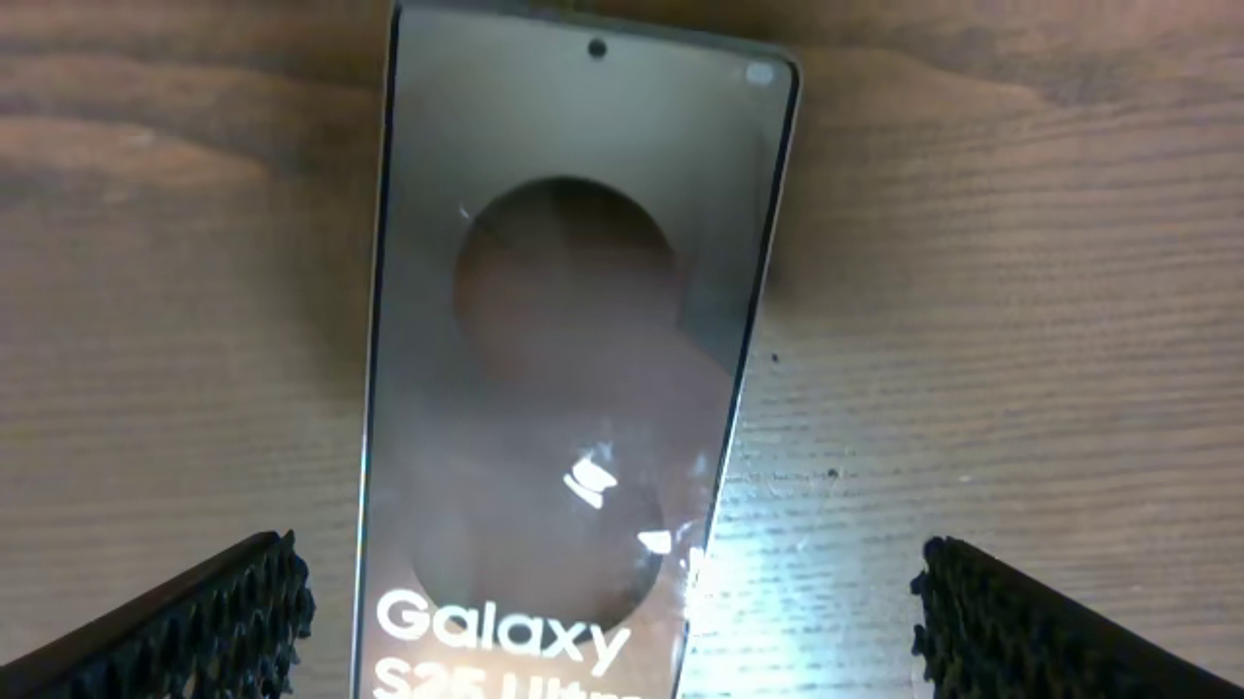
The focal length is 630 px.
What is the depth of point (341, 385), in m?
0.14
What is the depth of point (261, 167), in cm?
12.6
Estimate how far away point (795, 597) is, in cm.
15.4
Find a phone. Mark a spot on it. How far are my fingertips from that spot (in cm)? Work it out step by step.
Where the fingertips would meet: pixel (620, 573), depth ≈ 9.5 cm
Phone: pixel (589, 133), depth ≈ 11.7 cm
Ahead = object depth - fingertip depth = 11.7 - 9.5 = 2.2 cm
Right of the fingertips ≈ -0.6 cm
Down from the fingertips ≈ -7.4 cm
Straight-line distance = √(ahead² + right² + down²) = √(2.2² + (-0.6)² + (-7.4)²) = 7.7 cm
